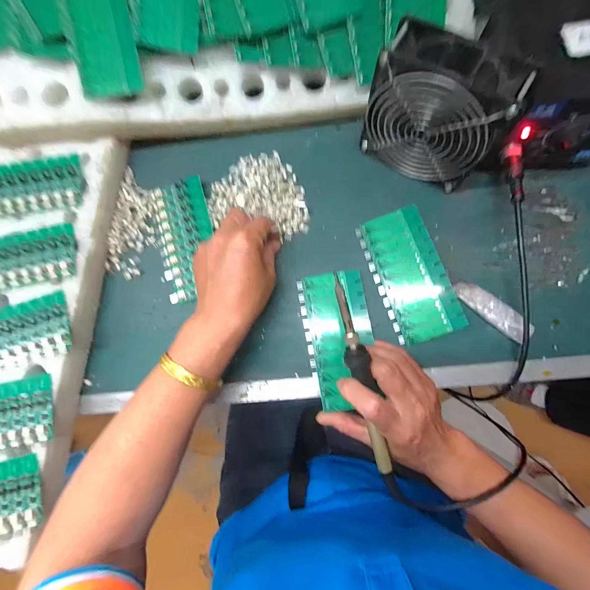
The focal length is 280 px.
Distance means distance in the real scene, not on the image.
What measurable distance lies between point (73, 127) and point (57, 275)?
16.2 cm

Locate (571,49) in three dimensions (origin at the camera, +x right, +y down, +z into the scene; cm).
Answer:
(23.6, -21.0, 24.3)

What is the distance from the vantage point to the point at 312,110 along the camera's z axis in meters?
0.33

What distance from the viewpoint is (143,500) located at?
0.21m

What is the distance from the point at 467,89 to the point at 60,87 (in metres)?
0.40

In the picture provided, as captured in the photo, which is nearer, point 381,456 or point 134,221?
point 381,456

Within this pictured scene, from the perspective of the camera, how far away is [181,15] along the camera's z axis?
0.934ft

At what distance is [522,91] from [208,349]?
314 mm

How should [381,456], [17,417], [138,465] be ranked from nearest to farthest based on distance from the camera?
[138,465] → [381,456] → [17,417]

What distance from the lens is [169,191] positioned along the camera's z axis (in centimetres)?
33.6

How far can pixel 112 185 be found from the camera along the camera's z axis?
333mm

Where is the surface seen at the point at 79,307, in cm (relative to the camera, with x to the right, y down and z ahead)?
(-23.0, 1.3, 30.4)

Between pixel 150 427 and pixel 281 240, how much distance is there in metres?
0.22

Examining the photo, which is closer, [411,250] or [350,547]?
[350,547]

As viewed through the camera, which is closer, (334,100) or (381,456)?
(381,456)

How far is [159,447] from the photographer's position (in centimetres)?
22.2

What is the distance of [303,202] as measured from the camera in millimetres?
328

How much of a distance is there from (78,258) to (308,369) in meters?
0.28

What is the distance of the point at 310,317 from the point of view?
0.30 meters

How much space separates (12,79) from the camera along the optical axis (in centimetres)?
30.2

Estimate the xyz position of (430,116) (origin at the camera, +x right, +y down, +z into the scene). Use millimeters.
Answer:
(119, -157, 250)

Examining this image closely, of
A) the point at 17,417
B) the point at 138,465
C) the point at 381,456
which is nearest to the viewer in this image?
the point at 138,465

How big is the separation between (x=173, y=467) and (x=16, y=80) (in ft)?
1.39
